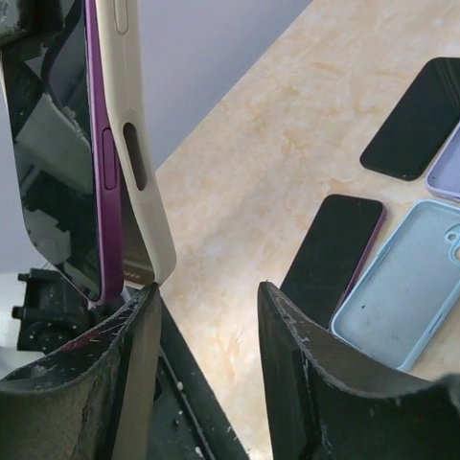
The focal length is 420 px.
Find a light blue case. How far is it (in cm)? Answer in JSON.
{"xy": [395, 309], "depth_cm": 35.0}
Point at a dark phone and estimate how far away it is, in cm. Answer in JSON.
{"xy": [414, 131], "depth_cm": 42.1}
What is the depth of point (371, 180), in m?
0.432
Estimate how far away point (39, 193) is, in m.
0.144
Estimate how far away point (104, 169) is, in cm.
11.4
